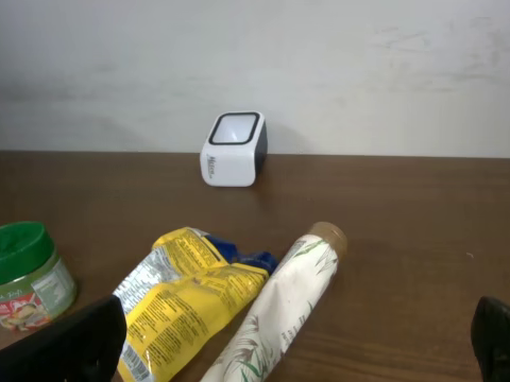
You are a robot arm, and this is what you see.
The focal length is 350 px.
Prompt: Were the green lid swapped with the white tube, would the green lid move toward the right side of the frame?
Response: yes

Prompt: Which side of the green lid, right or left from the camera's view, can a gripper come in from sideways with no risk of bumping the white tube?
Response: left

